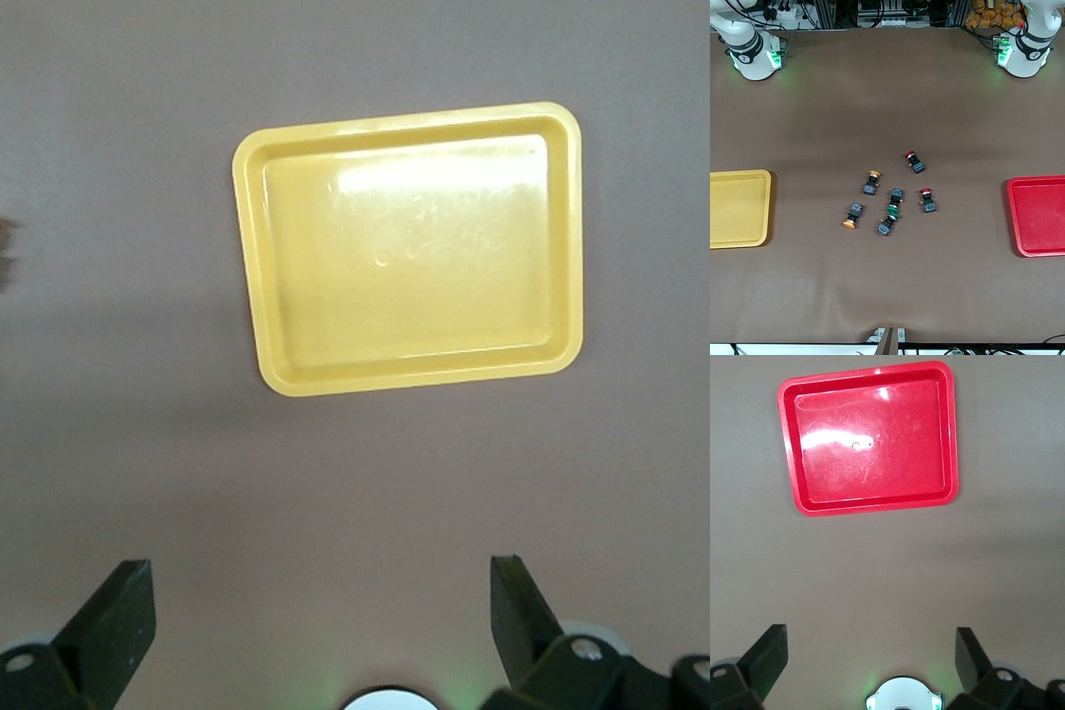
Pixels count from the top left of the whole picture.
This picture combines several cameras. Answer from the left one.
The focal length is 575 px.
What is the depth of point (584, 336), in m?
0.606
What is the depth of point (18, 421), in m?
0.630
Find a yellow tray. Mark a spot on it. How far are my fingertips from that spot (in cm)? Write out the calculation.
Where the fingertips would meet: pixel (322, 565), depth ≈ 16.4 cm
Yellow tray: pixel (261, 340), depth ≈ 58.7 cm
Ahead = object depth - fingertip depth = 58.7 - 16.4 = 42.3 cm
Right of the fingertips ≈ -9.0 cm
Down from the fingertips ≈ -7.7 cm
Total distance = √(ahead² + right² + down²) = √(42.3² + (-9.0)² + (-7.7)²) = 43.9 cm
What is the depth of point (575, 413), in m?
0.625
